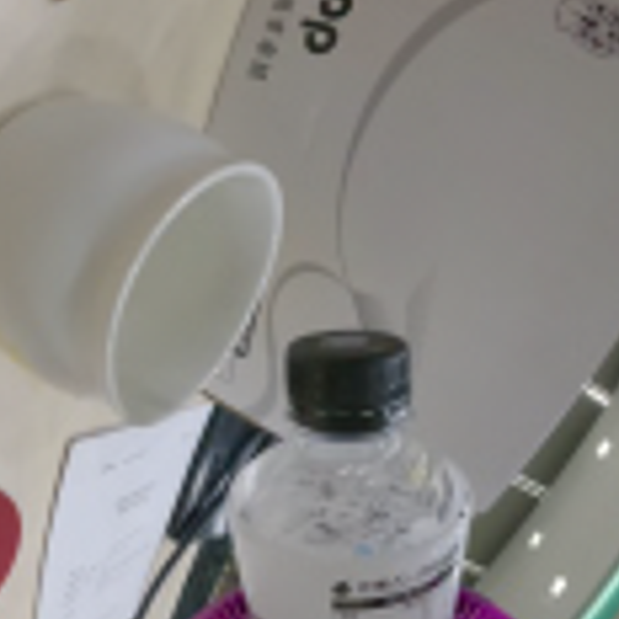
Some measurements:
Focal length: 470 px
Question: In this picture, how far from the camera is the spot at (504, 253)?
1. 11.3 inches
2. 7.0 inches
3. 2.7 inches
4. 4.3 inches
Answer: 2.

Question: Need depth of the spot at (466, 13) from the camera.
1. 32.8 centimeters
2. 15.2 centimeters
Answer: 2.

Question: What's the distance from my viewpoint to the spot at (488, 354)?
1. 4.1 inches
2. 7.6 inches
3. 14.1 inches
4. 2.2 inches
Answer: 2.

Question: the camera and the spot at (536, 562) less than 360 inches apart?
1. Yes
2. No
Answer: 1.

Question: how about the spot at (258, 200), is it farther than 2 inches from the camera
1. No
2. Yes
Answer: 2.

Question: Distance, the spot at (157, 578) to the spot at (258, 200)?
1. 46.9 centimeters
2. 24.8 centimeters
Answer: 1.

